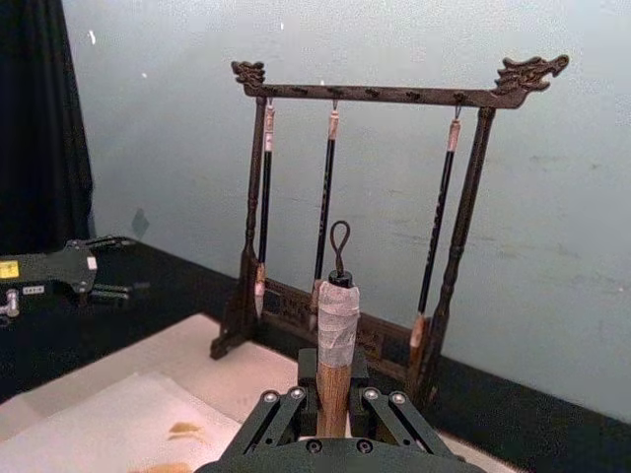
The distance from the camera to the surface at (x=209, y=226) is 78 cm.
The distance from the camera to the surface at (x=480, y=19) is 45 cm.
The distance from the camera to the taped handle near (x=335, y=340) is 13 cm.
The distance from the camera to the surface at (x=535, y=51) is 43 cm.
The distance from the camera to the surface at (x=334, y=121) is 39 cm.
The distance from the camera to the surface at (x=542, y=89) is 30 cm.
